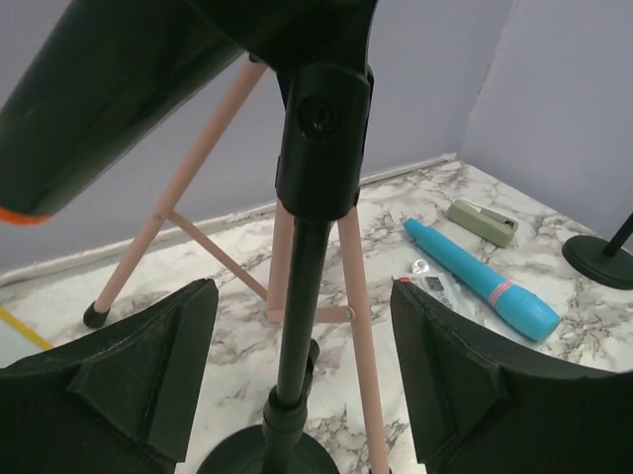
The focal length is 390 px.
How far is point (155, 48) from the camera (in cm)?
9.4
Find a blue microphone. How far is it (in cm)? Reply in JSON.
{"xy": [519, 306], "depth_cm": 43.6}
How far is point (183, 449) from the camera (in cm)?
11.4
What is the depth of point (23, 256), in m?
0.417
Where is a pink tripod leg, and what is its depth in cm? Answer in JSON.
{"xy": [251, 71], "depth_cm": 23.2}
